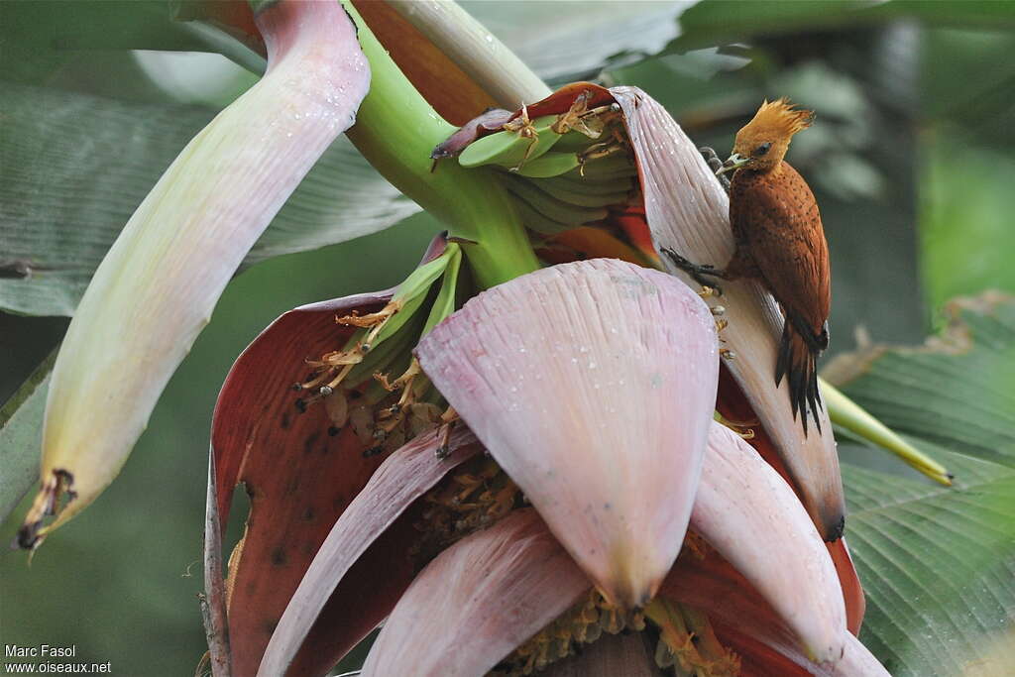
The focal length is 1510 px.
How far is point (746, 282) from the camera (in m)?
0.95
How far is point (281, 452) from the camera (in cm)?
99.4
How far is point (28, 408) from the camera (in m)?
1.05
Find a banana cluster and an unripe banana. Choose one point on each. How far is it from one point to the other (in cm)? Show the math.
Banana cluster: pixel (561, 167), depth ~ 95.9 cm
Unripe banana: pixel (511, 145), depth ~ 93.7 cm
Difference in the image plane ~ 3.3 cm
Depth difference = 95.9 - 93.7 = 2.2 cm
Distance = sqrt(difference in the image plane**2 + depth difference**2) = sqrt(3.3**2 + 2.2**2) = 4.0 cm
